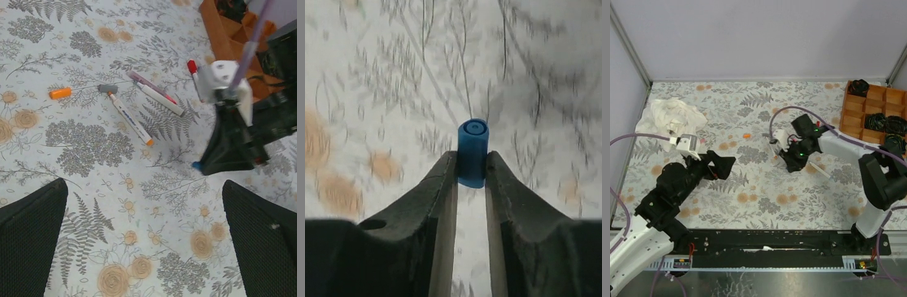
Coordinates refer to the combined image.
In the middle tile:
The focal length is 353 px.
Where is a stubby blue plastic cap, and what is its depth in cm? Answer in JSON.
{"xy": [472, 147], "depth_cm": 13.6}
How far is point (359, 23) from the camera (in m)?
0.170
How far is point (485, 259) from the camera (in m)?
0.206
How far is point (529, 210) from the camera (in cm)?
8.3
